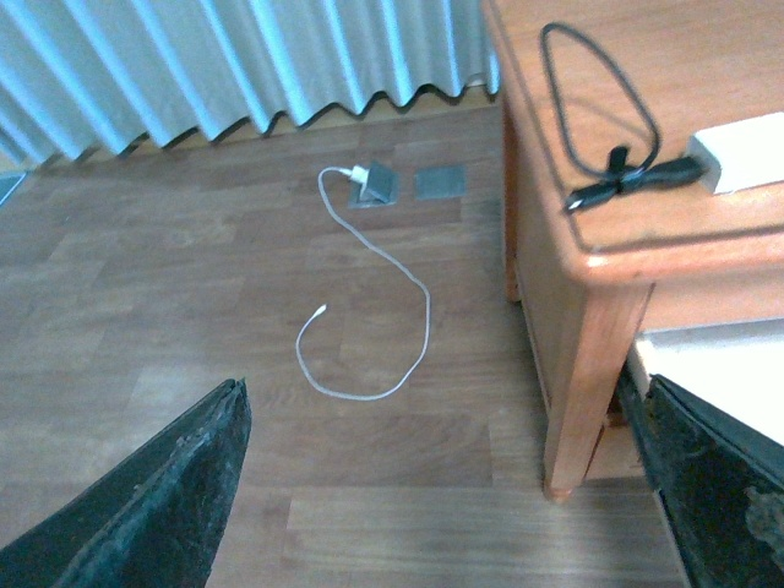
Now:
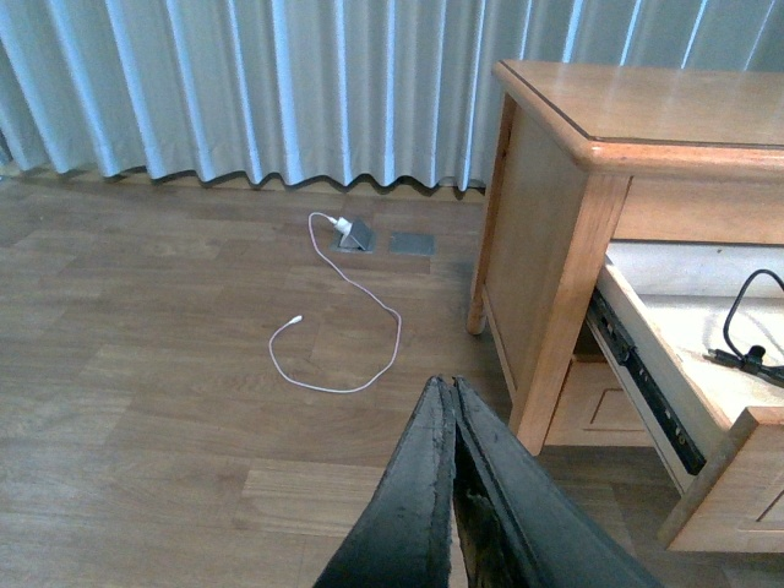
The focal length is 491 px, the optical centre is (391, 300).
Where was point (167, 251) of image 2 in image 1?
[186, 240]
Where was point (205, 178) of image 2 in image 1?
[209, 136]
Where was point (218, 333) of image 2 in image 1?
[246, 338]
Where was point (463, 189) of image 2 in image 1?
[494, 90]
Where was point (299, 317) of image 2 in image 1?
[324, 306]
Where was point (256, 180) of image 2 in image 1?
[262, 128]
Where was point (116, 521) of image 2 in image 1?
hidden
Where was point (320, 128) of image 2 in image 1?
[316, 53]
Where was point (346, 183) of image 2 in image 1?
[358, 110]
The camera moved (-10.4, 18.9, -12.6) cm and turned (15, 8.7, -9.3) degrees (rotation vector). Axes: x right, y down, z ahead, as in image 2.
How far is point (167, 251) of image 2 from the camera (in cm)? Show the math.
In image 1: (186, 240)
Lens distortion: small
With the camera's turn undone = (186, 240) rotated by (-15, -8.7, 9.3) degrees = (97, 328)
Shift in y = 328 − 251 = 77 px
Pixels from centre = 328 − 300 = 28 px
Depth = (focal length × move down − pixels from centre × move ahead) / shift = (491 × 18.9 − 28 × (-12.6)) / 77 = (9279.9 − (-352.8)) / 77 = 9632.7 / 77 = 125.1 cm
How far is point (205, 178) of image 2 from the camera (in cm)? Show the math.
In image 1: (209, 136)
Lens distortion: small
With the camera's turn undone = (209, 136) rotated by (-15, -8.7, 9.3) degrees = (152, 231)
Shift in x = 152 − 205 = -53 px
Pixels from centre = 152 − 391 = -239 px
Depth = (focal length × move right − pixels from centre × move ahead) / shift = (491 × (-10.4) − (-239) × (-12.6)) / (-53) = (-5106.4 − 3011.4) / (-53) = -8117.8 / (-53) = 153.2 cm
